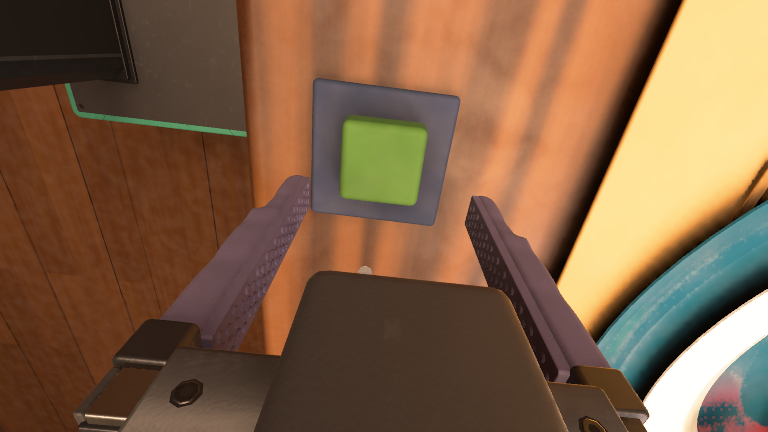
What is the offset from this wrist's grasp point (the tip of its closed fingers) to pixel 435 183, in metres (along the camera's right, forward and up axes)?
(0.036, 0.078, 0.017)

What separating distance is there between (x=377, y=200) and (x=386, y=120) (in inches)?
2.11

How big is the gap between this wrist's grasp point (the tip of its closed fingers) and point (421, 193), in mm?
86

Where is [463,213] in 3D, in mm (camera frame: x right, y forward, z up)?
(64, 266, 2)

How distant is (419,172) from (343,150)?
0.052 m

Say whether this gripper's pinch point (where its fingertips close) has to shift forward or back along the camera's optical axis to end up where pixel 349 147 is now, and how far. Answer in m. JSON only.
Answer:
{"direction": "forward", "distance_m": 0.043}

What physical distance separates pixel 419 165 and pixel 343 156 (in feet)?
0.164

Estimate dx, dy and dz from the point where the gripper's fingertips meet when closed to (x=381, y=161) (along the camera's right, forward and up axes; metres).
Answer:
(-0.004, 0.047, 0.028)

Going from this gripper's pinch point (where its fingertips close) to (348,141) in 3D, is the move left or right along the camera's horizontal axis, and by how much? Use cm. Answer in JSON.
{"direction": "left", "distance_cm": 2.5}

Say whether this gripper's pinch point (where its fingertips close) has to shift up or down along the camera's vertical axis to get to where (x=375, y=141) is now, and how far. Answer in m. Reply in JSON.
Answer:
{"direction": "up", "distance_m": 0.040}

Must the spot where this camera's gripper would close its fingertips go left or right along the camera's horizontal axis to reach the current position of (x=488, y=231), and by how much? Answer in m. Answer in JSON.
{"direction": "right", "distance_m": 0.040}

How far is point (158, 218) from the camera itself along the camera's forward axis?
3.813ft

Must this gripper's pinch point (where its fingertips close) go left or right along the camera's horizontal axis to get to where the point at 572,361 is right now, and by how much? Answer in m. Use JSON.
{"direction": "right", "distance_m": 0.043}

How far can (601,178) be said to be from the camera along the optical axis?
0.248 meters

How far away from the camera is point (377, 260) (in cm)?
29.0

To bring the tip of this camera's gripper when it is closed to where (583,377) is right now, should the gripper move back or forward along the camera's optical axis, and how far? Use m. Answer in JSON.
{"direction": "back", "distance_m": 0.094}

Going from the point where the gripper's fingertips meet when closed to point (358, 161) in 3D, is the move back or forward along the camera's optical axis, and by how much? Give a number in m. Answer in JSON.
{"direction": "forward", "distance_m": 0.047}

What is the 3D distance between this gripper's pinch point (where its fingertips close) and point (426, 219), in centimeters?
9.8

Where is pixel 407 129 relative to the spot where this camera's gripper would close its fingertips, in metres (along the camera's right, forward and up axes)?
(0.012, 0.038, 0.046)

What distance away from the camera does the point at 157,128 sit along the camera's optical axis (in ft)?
3.331
